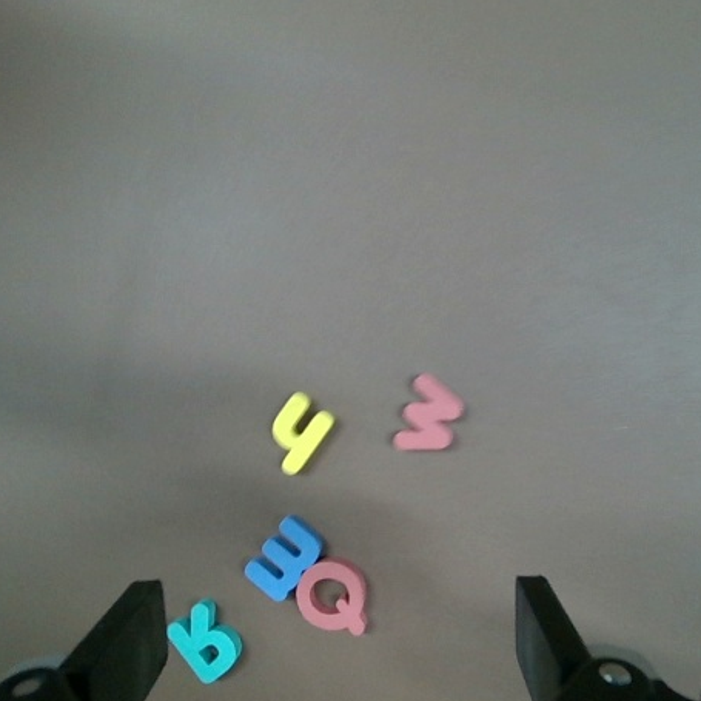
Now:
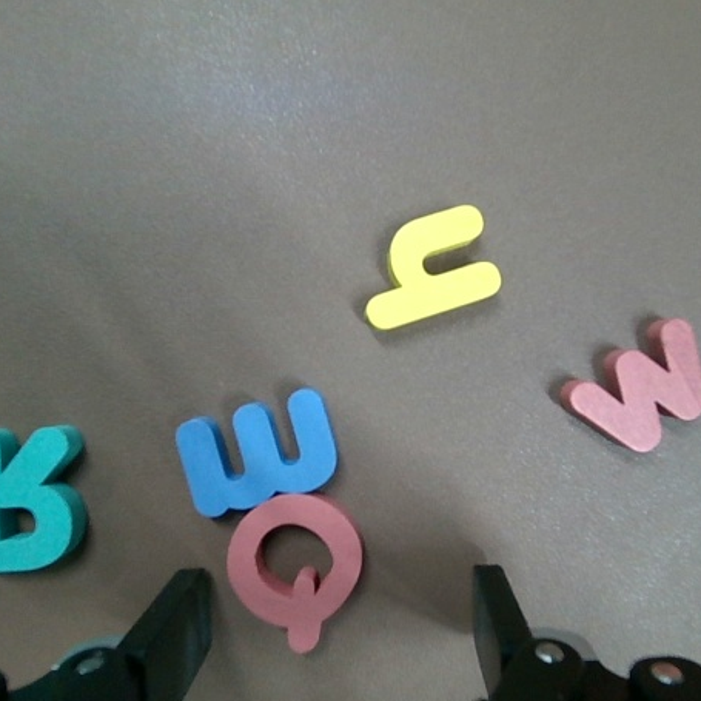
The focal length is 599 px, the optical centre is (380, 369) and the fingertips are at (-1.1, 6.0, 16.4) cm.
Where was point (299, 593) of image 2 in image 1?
[342, 608]
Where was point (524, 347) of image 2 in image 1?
[366, 430]
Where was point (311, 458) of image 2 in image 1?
[305, 546]
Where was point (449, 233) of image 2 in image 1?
[295, 411]
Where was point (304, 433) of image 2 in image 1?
[295, 538]
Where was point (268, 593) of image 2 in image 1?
[329, 617]
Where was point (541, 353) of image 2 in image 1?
[376, 428]
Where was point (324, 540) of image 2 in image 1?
[335, 578]
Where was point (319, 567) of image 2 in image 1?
[344, 591]
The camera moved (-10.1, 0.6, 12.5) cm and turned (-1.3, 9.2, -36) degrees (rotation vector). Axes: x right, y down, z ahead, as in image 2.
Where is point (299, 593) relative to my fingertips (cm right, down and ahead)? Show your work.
Same point in image 1: (342, 608)
Lens distortion: small
With the camera's turn undone = (342, 608) rotated by (1.3, -9.2, 36) degrees = (115, 503)
Shift in x = 115 − 299 = -184 px
Pixels from centre = 115 − 380 = -265 px
Depth = (focal length × move right − pixels from centre × move ahead) ÷ shift = (599 × (-10.1) − (-265) × 12.5) ÷ (-184) = (-6049.9 − (-3312.5)) ÷ (-184) = -2737.4 ÷ (-184) = 14.9 cm
Right of the camera = (x − centre x) × depth ÷ focal length = (299 − 380) × 14.9 ÷ 599 = -2.0 cm
Down from the camera = (y − centre y) × depth ÷ focal length = (593 − 369) × 14.9 ÷ 599 = 5.6 cm
From the fingertips = (right, down, depth) − fingertips = (-2.0, 5.6, 14.9) − (-1.1, 6.0, 16.4) = (-0.9, -0.4, -1.5) cm
Would closing now pinch that exact spot? yes
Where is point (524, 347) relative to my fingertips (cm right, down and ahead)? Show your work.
Same point in image 1: (366, 430)
Lens distortion: small
With the camera's turn undone = (366, 430) rotated by (1.3, -9.2, 36) degrees = (245, 368)
Shift in x = 245 − 524 = -279 px
Pixels from centre = 245 − 380 = -135 px
Depth = (focal length × move right − pixels from centre × move ahead) ÷ shift = (599 × (-10.1) − (-135) × 12.5) ÷ (-279) = (-6049.9 − (-1687.5)) ÷ (-279) = -4362.4 ÷ (-279) = 15.6 cm
Right of the camera = (x − centre x) × depth ÷ focal length = (524 − 380) × 15.6 ÷ 599 = 3.8 cm
Down from the camera = (y − centre y) × depth ÷ focal length = (347 − 369) × 15.6 ÷ 599 = -0.6 cm
From the fingertips = (right, down, depth) − fingertips = (3.8, -0.6, 15.6) − (-1.1, 6.0, 16.4) = (4.9, -6.6, -0.8) cm
Would closing now pinch that exact spot? no
